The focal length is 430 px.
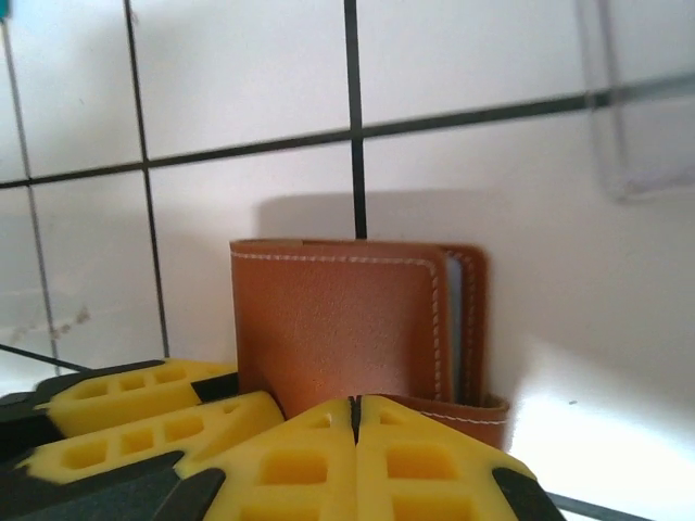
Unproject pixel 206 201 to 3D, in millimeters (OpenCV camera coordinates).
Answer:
(-53, -24, 161)

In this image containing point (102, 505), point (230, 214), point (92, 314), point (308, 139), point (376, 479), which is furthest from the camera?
point (92, 314)

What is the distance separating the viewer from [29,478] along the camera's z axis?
3.85 inches

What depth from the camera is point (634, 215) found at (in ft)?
0.308

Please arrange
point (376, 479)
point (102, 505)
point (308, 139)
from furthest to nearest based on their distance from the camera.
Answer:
point (308, 139) > point (102, 505) > point (376, 479)

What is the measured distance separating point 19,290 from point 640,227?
30.4cm

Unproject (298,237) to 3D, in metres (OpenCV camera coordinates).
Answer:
(-0.016, -0.009, 0.142)

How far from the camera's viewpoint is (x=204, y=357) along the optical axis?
0.573ft

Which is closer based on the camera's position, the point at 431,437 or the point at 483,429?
the point at 431,437

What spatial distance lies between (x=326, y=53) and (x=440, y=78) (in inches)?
1.45

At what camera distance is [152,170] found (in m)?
0.174

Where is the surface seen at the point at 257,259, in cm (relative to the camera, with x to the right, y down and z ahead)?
(-2.6, -0.2, 12.6)

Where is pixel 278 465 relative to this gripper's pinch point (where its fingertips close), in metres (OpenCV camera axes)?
(-0.014, -0.001, -0.022)

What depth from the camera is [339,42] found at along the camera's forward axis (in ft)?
0.406

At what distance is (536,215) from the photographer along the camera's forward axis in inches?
4.10

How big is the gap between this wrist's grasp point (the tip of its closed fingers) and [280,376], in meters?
0.044

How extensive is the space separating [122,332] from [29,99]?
0.127 meters

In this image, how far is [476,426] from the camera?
0.100 metres

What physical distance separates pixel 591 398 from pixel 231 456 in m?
0.086

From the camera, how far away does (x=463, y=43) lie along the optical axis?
0.350 feet

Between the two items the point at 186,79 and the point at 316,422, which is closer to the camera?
the point at 316,422

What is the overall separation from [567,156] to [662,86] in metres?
0.021

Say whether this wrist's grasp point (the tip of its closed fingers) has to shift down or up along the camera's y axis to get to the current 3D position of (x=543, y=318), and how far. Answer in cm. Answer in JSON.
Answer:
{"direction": "up", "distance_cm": 2.1}

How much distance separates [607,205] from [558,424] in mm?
56

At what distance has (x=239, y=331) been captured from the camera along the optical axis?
138mm

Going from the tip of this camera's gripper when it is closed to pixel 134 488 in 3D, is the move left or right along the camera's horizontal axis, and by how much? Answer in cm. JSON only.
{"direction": "left", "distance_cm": 5.0}

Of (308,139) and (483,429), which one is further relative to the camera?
(308,139)
